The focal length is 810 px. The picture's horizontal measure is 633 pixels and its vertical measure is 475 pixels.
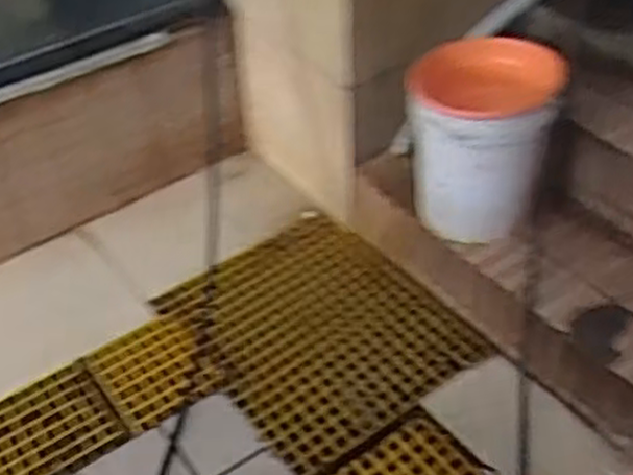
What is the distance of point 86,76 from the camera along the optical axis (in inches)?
85.10

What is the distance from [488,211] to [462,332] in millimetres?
322

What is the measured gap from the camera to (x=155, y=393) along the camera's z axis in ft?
6.335

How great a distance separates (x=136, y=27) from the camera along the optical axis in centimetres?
211.5

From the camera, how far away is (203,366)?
1.991 m

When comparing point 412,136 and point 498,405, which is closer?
point 498,405

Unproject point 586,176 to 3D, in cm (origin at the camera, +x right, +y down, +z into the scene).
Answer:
(59.7, -13.3, 182.0)

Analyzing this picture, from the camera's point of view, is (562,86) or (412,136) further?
(412,136)

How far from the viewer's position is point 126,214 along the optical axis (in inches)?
97.21

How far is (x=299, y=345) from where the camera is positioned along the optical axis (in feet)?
6.611

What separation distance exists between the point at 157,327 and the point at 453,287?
0.771m

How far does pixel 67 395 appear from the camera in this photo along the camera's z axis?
76.79 inches

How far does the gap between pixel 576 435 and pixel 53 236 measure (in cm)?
153.5

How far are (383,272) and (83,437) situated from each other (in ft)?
2.833

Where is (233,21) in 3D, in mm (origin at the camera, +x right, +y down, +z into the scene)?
(-231, -595, 2228)

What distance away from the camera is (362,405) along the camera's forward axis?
1.889 metres

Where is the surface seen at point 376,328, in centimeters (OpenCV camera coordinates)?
(15.1, 22.8, 202.8)

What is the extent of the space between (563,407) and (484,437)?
0.181 metres

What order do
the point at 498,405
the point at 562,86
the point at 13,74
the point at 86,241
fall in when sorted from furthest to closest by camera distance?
the point at 86,241, the point at 13,74, the point at 498,405, the point at 562,86

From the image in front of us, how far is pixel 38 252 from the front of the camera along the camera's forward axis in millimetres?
2332

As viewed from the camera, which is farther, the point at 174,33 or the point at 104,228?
the point at 104,228

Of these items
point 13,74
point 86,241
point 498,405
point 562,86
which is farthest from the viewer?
point 86,241

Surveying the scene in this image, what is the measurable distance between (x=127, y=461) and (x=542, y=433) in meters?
0.919
